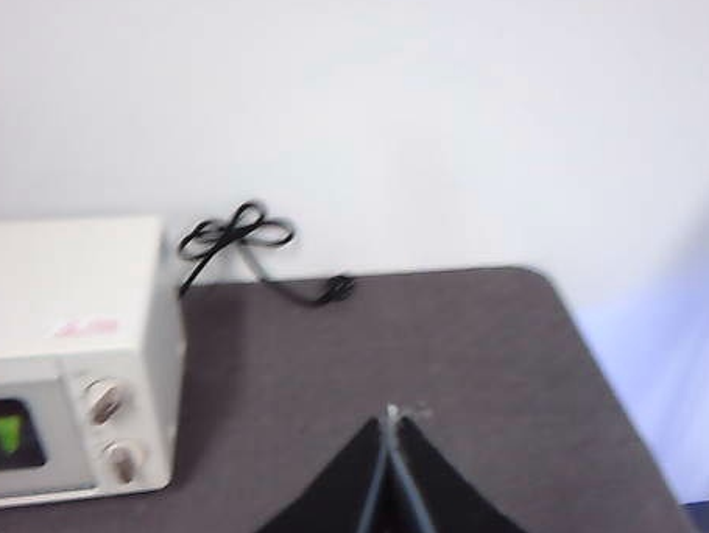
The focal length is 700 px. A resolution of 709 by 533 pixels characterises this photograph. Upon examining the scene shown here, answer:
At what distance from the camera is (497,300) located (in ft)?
3.234

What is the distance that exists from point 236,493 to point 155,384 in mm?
156

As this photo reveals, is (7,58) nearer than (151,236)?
No

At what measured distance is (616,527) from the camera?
68.1cm

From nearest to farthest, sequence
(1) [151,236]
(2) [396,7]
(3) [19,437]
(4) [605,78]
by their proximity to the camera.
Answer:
(3) [19,437] < (1) [151,236] < (2) [396,7] < (4) [605,78]

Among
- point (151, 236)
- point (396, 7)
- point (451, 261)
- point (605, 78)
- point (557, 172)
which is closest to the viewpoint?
point (151, 236)

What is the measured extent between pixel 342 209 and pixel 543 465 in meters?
0.429

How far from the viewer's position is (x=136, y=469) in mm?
649

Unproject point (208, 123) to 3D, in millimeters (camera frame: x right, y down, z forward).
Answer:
(-177, -172, 872)

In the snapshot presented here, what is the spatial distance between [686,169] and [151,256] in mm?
759

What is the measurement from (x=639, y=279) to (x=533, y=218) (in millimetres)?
241

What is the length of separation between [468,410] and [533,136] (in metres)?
0.383

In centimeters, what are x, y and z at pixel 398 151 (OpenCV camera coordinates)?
(5.8, -15.0, 92.6)

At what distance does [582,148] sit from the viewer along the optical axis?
0.959 metres

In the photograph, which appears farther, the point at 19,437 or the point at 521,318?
the point at 521,318

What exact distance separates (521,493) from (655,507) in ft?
0.454

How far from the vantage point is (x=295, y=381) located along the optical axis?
2.752ft

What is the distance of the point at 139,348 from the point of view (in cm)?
57.3

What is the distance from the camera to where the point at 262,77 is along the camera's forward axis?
2.780ft

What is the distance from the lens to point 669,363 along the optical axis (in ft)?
4.101

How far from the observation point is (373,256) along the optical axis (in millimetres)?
1016

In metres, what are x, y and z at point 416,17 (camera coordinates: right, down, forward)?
(0.073, -0.289, 0.830)

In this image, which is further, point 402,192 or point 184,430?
point 402,192
